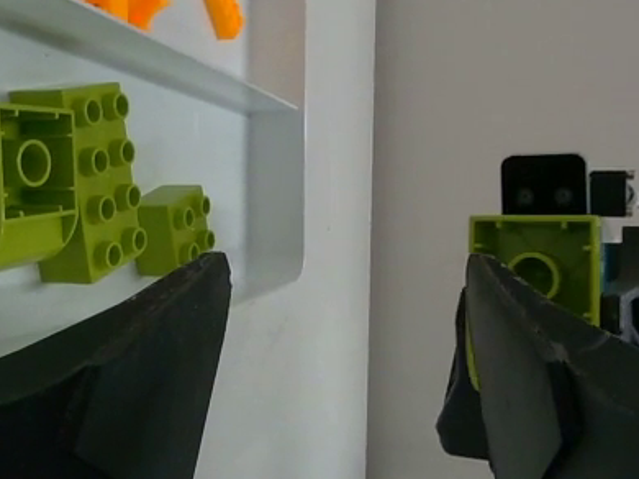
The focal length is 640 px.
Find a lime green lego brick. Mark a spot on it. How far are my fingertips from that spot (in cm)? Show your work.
Where the fingertips would meet: at (354, 266), depth ≈ 14.9 cm
Lime green lego brick: at (4, 155), depth ≈ 17.1 cm
Forward = object depth - fingertip depth = 17.1 - 14.9 = 2.2 cm
Right of the fingertips ≈ -9.5 cm
Down from the fingertips ≈ -2.7 cm
Distance = sqrt(forward^2 + right^2 + down^2) = sqrt(2.2^2 + (-9.5)^2 + (-2.7)^2) = 10.1 cm
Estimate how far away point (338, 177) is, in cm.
60.0
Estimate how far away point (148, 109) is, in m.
0.276
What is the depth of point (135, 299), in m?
0.111
